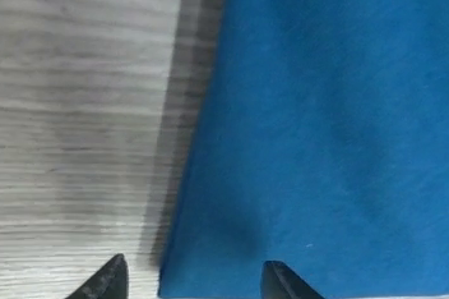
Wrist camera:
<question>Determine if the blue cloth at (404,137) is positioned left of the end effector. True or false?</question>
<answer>false</answer>
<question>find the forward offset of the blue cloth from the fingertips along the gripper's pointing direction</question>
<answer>roughly 4.2 cm</answer>
